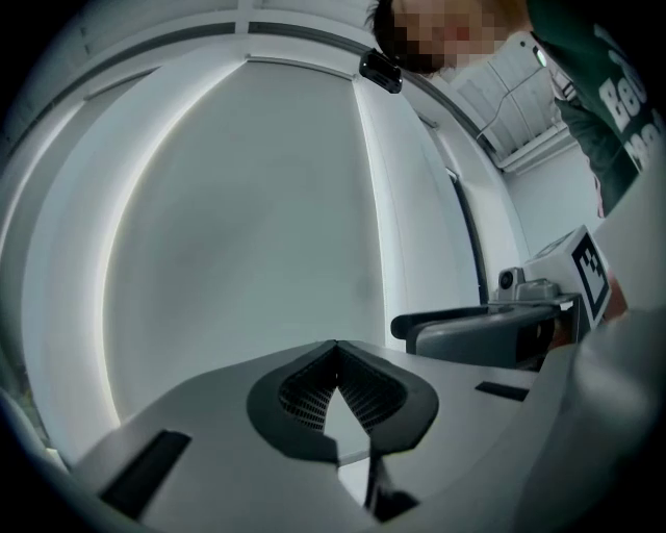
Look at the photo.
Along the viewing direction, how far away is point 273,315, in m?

0.312

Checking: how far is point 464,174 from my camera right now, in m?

0.824

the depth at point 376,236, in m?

0.436

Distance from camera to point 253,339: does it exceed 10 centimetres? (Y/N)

Y

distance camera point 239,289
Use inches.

11.8

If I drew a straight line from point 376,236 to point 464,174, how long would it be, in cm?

105.1

